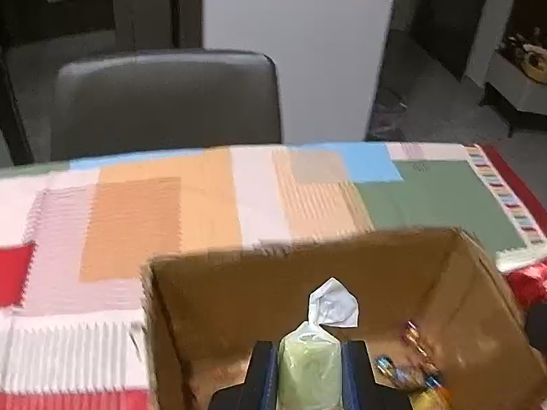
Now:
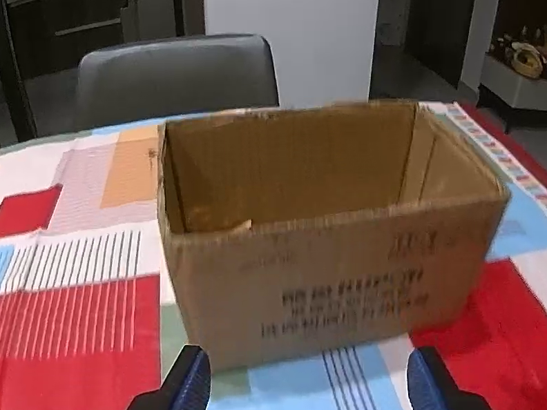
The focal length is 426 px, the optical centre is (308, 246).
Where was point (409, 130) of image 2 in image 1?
[442, 258]
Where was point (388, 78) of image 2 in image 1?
[391, 65]
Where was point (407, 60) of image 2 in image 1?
[411, 45]
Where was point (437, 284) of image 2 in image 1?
out of view
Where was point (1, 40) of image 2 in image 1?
out of view
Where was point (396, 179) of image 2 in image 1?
[421, 295]
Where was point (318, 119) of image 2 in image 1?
[343, 251]
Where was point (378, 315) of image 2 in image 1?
out of view
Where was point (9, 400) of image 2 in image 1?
out of view
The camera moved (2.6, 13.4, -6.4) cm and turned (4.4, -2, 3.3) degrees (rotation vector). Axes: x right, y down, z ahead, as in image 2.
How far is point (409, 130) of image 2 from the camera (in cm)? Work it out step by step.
In image 1: (442, 258)
Lens distortion: too large to triangulate
Estimated depth ≈ 38.6 cm
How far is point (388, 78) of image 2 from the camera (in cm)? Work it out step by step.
In image 1: (391, 65)
Lens distortion: too large to triangulate
Estimated depth ≈ 282.0 cm
